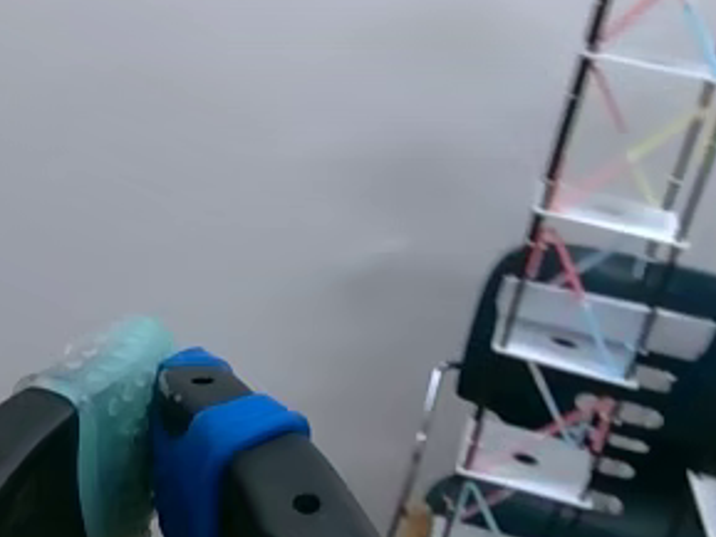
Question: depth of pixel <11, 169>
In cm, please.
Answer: 110.8 cm.

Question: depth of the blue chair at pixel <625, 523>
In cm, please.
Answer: 134.0 cm.

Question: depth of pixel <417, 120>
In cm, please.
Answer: 132.1 cm.

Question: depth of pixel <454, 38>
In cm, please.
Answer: 129.2 cm.

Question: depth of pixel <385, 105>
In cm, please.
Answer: 129.2 cm.

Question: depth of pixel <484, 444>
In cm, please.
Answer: 117.1 cm.

